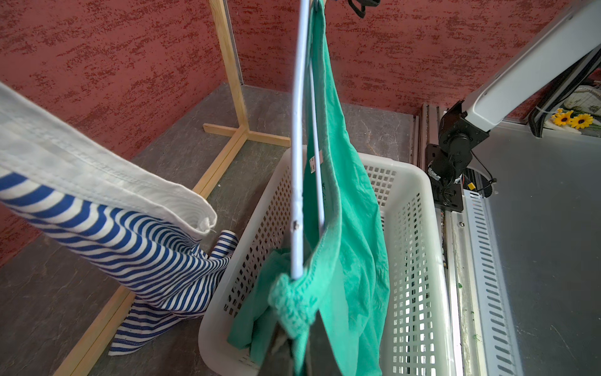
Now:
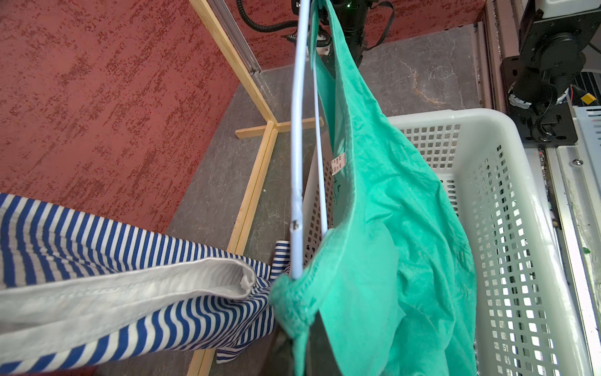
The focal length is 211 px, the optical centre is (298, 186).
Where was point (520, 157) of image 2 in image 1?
[430, 204]
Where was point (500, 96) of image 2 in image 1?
[422, 167]
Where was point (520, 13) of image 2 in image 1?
[440, 119]
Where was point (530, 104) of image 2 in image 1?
[439, 178]
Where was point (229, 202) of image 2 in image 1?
hidden
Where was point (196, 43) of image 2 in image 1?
[190, 32]
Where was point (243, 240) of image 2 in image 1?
hidden
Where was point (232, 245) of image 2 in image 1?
hidden
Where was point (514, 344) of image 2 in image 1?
[407, 345]
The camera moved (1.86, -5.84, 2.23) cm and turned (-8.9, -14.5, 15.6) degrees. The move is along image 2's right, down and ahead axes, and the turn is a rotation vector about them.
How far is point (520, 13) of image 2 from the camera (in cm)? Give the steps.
In image 1: (440, 119)
Lens distortion: small, but non-square pixels can throw off triangulation
Depth by eye ≈ 45.3 cm
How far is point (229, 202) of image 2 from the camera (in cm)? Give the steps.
In image 1: hidden, so can't triangulate
Depth by eye ≈ 53.9 cm
